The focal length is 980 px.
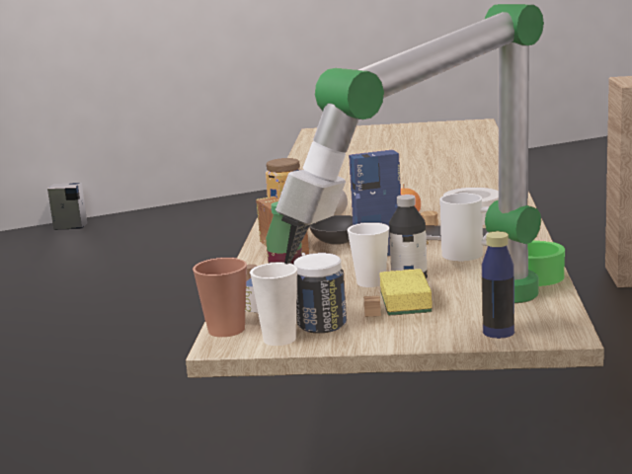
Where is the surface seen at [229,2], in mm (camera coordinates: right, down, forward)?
(-409, -1110, 4653)

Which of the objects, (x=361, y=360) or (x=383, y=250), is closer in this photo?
(x=361, y=360)

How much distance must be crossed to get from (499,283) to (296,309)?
12.05 inches

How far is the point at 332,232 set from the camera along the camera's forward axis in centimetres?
184.6

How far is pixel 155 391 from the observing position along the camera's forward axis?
2.799 meters

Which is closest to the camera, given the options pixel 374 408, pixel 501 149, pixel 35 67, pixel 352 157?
pixel 501 149

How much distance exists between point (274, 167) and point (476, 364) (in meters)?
0.717

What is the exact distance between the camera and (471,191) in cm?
201.6

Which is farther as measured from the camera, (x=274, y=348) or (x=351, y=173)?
(x=351, y=173)

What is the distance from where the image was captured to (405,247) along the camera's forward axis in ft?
5.358

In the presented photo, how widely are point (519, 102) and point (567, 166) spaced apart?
3.664 m

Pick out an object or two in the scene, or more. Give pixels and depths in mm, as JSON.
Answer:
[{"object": "bowl", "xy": [333, 225], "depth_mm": 1944}]

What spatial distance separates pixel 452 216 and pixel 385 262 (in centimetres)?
16.5

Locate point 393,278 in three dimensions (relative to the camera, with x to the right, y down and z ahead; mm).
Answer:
(124, 67, 1571)

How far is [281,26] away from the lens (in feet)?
15.654

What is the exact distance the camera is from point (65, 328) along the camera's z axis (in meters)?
3.318

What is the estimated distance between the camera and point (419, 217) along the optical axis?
163.4 cm

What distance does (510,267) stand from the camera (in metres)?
1.381
